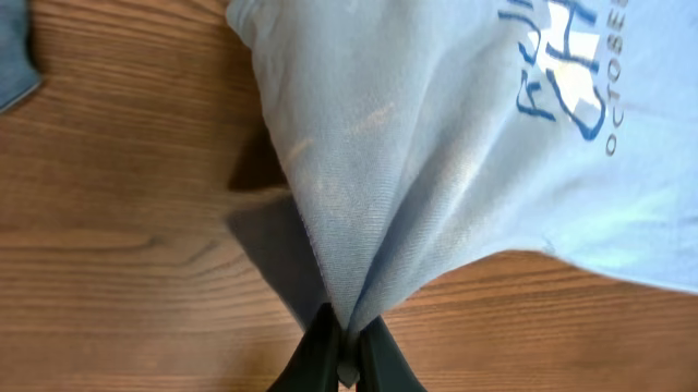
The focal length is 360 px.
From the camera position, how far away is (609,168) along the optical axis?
282 millimetres

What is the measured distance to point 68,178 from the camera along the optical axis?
219 mm

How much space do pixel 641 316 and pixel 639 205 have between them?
13.4 centimetres

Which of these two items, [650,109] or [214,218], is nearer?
[214,218]

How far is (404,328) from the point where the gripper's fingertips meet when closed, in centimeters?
22.9

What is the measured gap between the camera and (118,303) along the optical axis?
251 millimetres

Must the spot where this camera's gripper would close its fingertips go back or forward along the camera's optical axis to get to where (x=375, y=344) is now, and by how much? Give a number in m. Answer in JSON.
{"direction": "back", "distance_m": 0.025}

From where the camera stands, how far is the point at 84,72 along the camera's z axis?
20.3cm

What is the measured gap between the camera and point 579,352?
355 millimetres

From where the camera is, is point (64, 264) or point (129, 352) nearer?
point (64, 264)

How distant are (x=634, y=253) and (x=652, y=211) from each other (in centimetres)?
4.2

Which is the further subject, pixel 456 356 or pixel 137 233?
pixel 456 356

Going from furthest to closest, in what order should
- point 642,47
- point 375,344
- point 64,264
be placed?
point 642,47 > point 64,264 > point 375,344

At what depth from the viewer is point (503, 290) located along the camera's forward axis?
1.023ft

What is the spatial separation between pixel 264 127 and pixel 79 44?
111mm

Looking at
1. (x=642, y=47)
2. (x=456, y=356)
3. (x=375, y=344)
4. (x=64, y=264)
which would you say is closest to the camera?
(x=375, y=344)

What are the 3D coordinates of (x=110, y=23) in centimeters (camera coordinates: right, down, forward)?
(-13.6, -9.8, 19.8)

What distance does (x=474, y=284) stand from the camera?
0.997 feet

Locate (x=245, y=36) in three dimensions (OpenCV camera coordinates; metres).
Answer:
(-0.063, -0.097, 0.212)

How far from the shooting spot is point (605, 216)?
300 millimetres

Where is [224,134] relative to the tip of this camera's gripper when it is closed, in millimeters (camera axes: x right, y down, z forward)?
(-81, -74, 133)

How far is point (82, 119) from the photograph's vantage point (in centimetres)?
21.1

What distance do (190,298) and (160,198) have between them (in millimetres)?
79

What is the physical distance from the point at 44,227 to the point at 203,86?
138 millimetres

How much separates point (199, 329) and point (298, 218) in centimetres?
11.7

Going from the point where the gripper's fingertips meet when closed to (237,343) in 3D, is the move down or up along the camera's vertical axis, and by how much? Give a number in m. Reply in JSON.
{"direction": "down", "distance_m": 0.082}

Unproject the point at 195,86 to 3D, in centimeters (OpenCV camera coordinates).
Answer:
(-9.5, -6.8, 21.6)
